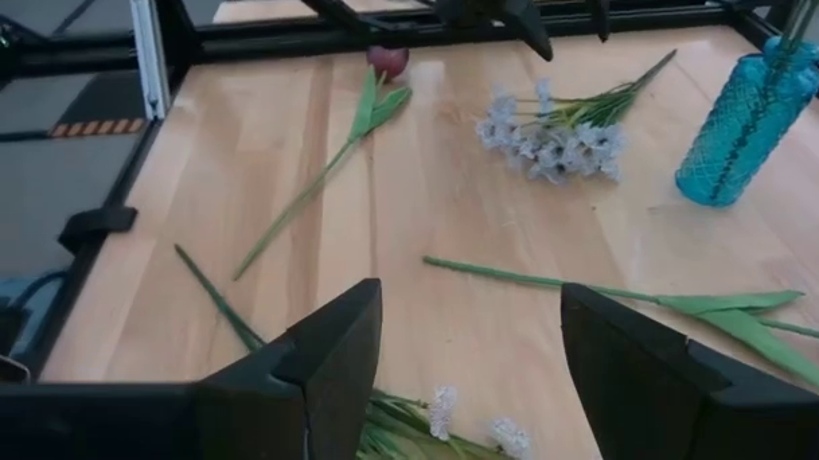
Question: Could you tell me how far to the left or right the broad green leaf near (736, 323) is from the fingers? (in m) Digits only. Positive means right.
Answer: 0.196

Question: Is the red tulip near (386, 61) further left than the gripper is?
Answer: yes

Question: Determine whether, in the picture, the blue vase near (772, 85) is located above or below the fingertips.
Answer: above

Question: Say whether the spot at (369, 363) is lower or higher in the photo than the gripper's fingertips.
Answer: lower

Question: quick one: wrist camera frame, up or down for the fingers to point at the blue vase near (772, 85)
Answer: up

